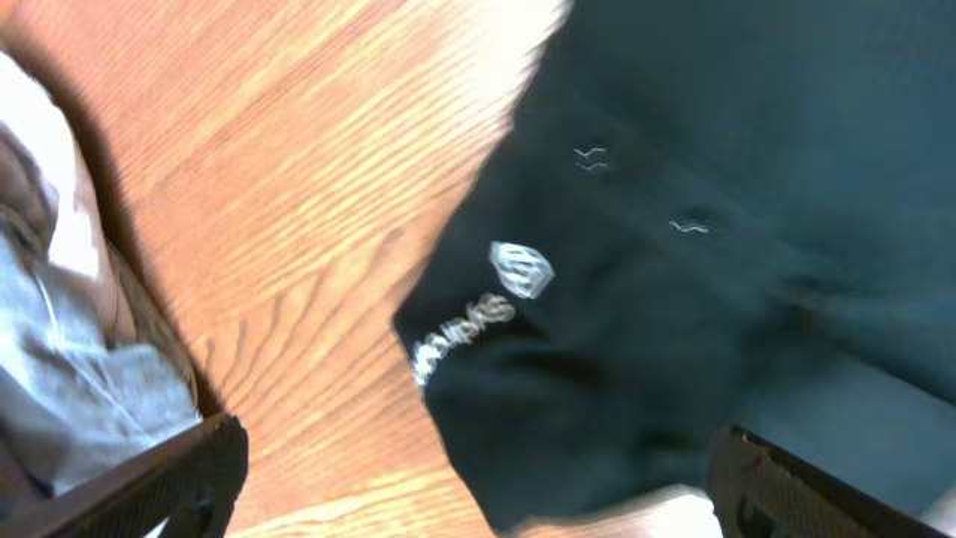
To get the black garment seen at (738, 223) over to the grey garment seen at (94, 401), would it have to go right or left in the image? Left
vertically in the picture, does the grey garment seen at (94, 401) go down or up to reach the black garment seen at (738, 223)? Up
